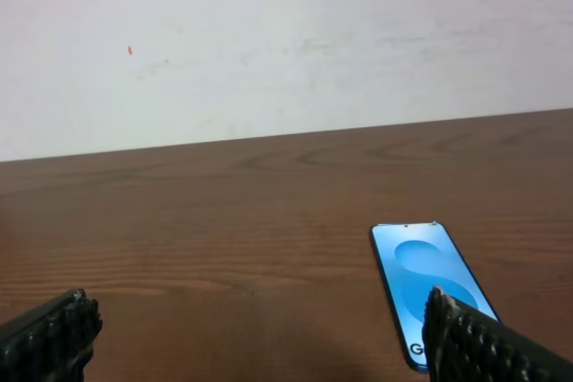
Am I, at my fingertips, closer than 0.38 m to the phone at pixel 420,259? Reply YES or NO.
YES

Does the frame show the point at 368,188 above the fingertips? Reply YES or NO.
YES

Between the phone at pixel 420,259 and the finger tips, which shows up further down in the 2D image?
the finger tips

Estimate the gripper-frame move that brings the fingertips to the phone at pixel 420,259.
right by 0.146 m, down by 0.125 m, forward by 0.188 m

